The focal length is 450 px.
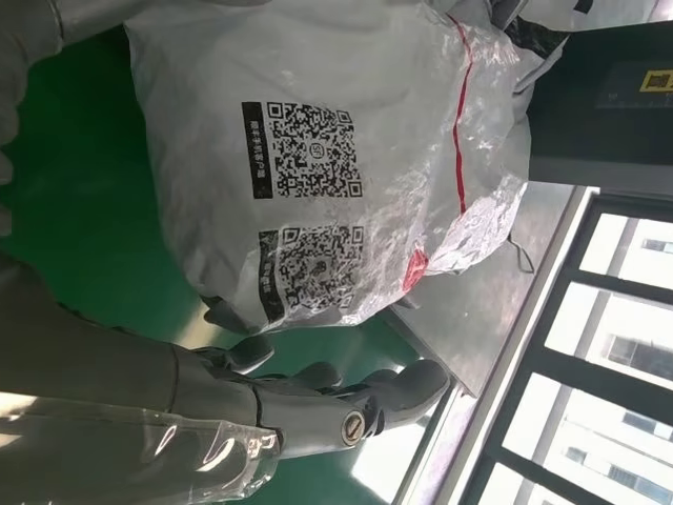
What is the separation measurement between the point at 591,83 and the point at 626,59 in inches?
1.34

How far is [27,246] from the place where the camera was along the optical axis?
0.24m

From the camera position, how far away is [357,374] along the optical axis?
50.0 centimetres

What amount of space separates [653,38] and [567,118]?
0.10 m

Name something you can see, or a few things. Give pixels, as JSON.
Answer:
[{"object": "QR-code labels", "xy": [313, 158]}]

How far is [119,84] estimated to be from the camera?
0.26m

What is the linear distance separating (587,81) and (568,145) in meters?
0.07

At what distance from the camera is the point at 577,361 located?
122.38 inches

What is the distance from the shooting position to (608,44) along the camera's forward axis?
0.41m

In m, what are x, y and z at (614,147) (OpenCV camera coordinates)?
(0.218, -0.082, 0.361)

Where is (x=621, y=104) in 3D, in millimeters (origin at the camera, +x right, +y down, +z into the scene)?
(232, -120, 375)

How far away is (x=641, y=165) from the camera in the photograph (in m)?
0.35

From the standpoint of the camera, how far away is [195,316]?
0.34m

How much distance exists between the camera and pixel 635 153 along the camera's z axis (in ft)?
1.15
